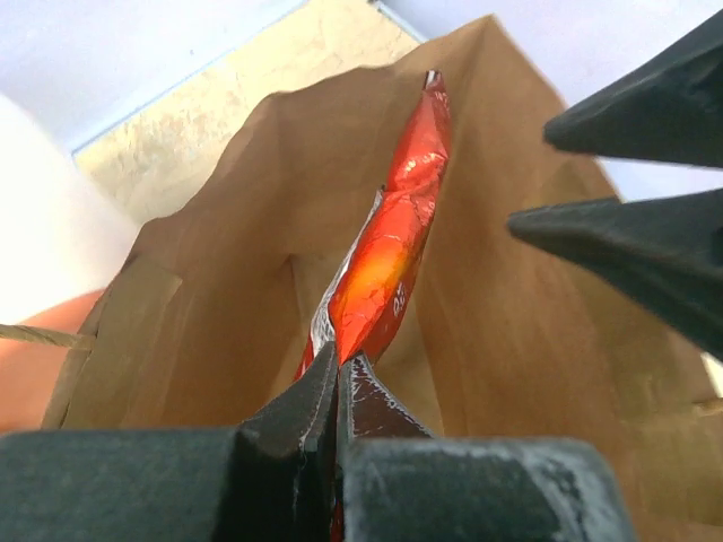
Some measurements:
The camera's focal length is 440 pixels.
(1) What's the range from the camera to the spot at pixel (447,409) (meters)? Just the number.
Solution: 0.381
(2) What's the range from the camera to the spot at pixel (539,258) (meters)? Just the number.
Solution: 0.233
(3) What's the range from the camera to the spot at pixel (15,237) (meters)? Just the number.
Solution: 0.175
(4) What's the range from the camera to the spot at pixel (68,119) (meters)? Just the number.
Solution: 0.424
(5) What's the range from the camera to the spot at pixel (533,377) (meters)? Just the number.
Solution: 0.261
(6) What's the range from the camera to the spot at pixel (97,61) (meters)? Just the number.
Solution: 0.408
